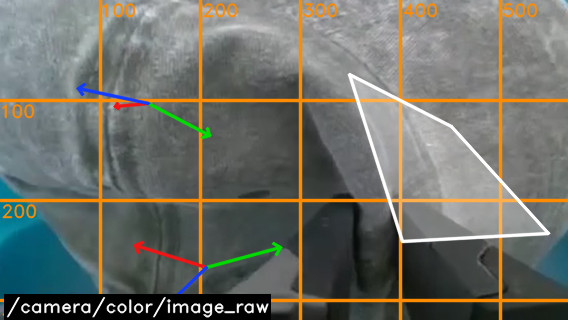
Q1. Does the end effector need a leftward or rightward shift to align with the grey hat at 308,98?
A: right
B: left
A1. B

